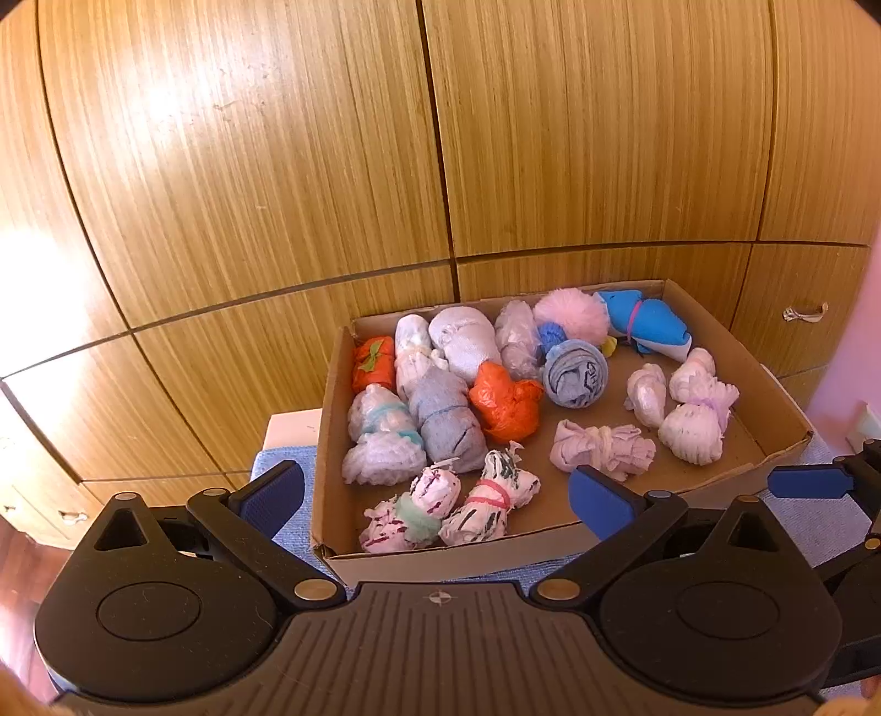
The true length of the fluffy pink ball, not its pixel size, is 63 mm.
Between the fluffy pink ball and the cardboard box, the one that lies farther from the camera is the fluffy pink ball.
